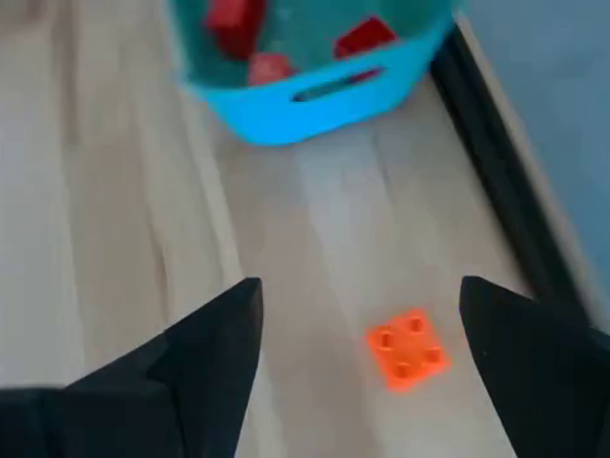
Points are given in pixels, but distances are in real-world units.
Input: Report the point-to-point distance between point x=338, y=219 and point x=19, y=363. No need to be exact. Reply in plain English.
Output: They're about 20cm apart.
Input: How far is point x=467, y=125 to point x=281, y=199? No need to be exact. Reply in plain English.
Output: Close to 12cm.
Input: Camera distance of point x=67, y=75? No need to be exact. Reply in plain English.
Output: Close to 29cm.
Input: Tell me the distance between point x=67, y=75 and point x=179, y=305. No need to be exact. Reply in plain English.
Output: Somewhere around 18cm.
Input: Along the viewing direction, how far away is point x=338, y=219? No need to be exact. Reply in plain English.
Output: Roughly 24cm.
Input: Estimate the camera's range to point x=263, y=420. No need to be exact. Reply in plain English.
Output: 22cm or so.
